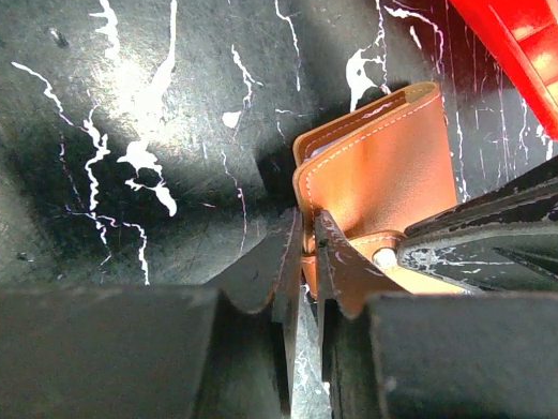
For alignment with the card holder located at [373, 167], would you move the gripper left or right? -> Confirmed: right.
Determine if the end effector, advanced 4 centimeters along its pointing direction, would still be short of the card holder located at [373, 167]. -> Nope
